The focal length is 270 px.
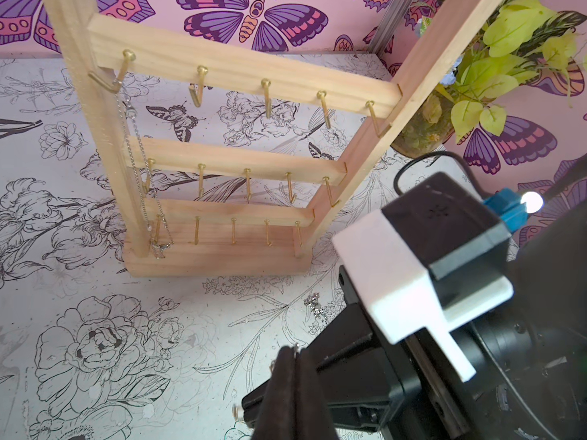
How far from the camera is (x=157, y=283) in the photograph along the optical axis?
34.4 centimetres

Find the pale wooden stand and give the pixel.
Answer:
[215, 161]

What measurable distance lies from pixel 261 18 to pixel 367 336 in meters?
0.637

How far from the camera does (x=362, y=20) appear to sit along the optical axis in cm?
68.4

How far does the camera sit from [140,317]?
32.4cm

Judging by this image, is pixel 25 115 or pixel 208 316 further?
pixel 25 115

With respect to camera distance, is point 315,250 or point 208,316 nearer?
point 208,316

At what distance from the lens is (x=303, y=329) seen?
37.3cm

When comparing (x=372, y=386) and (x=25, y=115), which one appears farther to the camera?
(x=25, y=115)

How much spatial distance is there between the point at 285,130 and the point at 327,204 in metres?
0.263

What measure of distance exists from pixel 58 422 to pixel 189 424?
122 mm

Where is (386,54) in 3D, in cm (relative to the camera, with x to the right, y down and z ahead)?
(26.8, -45.1, 76.6)

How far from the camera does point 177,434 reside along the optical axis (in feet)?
0.955

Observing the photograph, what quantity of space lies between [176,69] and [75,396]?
1.037 feet

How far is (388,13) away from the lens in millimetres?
692

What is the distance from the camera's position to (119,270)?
1.106ft

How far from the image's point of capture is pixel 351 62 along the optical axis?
0.700 meters

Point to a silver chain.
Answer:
[129, 112]

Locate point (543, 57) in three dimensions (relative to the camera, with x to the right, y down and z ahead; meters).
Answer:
(0.396, -0.241, 0.415)
